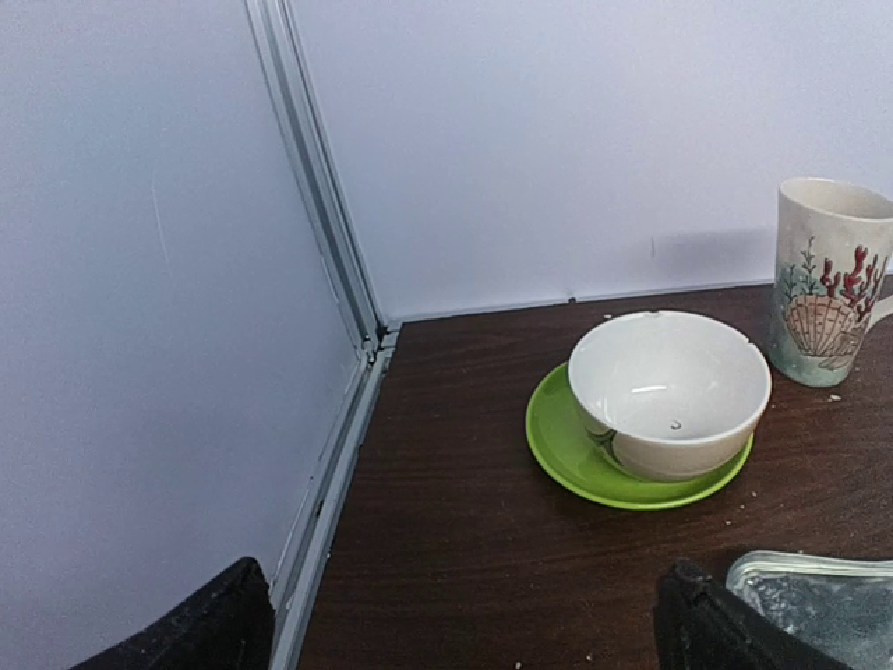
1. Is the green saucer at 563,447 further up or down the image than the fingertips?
In the image, the green saucer at 563,447 appears further up.
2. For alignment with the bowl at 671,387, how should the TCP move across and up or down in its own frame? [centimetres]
It's 14.0 cm right and 5.7 cm down in the gripper's frame.
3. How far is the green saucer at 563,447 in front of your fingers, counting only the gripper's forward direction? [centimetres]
Around 17.3 cm to go.
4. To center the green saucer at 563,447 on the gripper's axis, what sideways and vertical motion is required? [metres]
You'd move 0.063 m right and 0.088 m down.
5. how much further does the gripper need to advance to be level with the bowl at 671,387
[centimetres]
About 19.3 cm, forward only.
